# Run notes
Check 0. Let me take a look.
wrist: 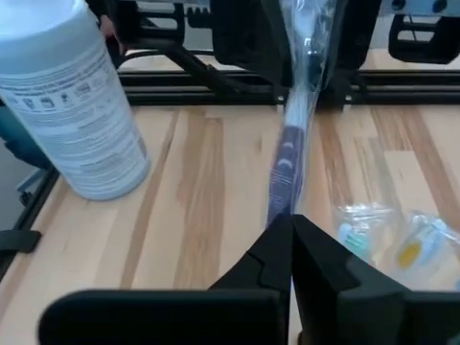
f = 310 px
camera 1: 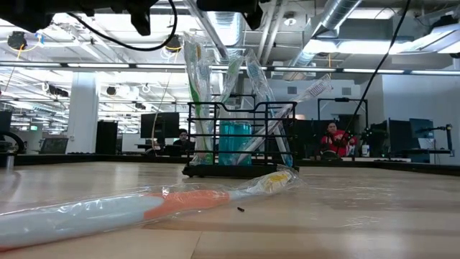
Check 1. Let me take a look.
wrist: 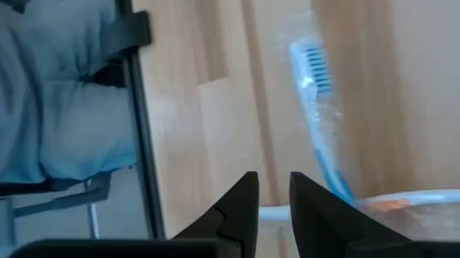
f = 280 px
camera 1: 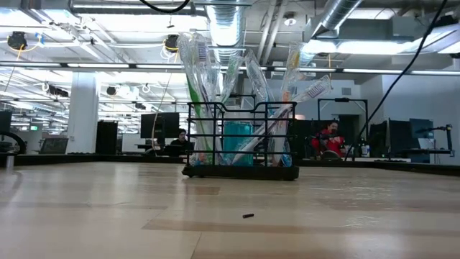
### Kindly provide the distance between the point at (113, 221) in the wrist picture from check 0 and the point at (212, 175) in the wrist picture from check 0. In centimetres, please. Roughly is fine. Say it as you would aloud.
fourteen centimetres

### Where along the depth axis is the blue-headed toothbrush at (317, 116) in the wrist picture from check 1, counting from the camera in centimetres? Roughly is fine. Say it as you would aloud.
sixteen centimetres

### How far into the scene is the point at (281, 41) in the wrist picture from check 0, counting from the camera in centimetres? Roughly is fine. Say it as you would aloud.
ten centimetres

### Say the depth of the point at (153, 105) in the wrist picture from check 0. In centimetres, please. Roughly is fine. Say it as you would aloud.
fifty-four centimetres

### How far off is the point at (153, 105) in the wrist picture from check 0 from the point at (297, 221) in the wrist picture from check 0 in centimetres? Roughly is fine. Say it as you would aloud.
forty-eight centimetres

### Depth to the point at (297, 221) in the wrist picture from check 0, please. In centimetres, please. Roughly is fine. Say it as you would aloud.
ten centimetres

